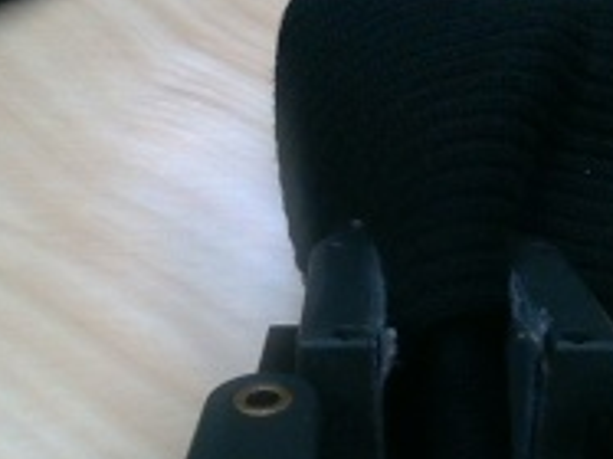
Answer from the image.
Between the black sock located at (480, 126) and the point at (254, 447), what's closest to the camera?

The point at (254, 447)

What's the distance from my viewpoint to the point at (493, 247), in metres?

0.089 metres

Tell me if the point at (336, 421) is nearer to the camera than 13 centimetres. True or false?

True

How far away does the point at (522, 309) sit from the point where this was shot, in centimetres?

8.0 centimetres

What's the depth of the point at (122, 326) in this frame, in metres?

0.153 metres

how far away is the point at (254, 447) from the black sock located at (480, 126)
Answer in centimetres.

5.0 centimetres

